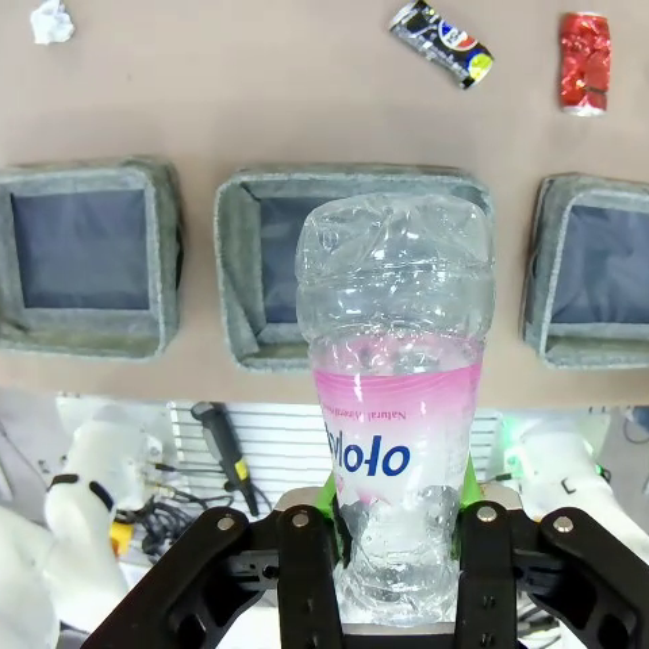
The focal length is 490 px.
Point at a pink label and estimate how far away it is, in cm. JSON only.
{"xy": [396, 429], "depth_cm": 10.1}
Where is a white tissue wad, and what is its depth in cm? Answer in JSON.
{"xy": [52, 23], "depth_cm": 39.6}
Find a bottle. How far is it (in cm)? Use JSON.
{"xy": [394, 267], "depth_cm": 9.9}
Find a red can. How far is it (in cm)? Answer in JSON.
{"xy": [583, 30], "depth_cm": 44.4}
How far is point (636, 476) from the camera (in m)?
2.023
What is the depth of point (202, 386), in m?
0.639
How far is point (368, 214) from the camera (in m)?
0.103
